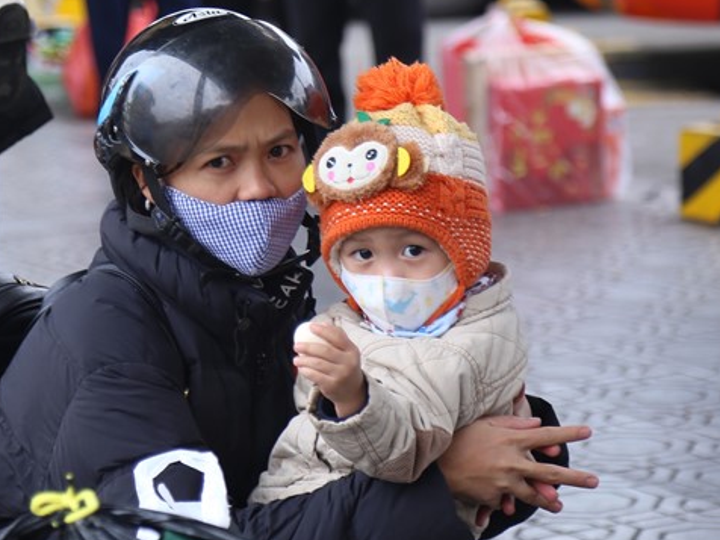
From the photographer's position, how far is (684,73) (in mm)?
22891

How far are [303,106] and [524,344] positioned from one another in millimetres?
405

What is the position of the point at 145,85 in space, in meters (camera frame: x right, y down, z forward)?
(-0.25, -0.22, 4.65)

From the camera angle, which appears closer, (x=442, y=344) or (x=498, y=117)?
(x=442, y=344)

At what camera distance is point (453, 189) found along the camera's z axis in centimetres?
458

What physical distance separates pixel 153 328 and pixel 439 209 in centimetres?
36

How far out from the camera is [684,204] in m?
14.5

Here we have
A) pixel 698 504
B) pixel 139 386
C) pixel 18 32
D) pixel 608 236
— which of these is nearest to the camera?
pixel 139 386

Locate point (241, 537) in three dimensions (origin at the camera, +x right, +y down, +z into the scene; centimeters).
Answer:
(-11, 26, 378)

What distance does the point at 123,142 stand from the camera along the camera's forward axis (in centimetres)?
471

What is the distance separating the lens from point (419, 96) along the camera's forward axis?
185 inches

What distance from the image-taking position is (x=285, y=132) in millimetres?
4784

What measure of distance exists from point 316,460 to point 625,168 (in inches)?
431

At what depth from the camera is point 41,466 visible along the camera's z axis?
4.54 metres

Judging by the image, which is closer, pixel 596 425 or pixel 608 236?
pixel 596 425

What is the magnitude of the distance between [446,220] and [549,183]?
10.5m

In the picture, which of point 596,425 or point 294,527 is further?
point 596,425

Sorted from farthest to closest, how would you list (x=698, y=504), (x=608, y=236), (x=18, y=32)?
(x=608, y=236) > (x=698, y=504) > (x=18, y=32)

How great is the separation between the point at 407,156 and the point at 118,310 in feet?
1.25

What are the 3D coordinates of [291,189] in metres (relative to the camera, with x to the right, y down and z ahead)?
(-0.08, -0.10, 4.79)

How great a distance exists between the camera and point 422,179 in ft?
14.8

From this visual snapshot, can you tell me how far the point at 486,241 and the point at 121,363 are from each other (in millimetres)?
513

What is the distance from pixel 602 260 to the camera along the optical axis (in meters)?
13.3
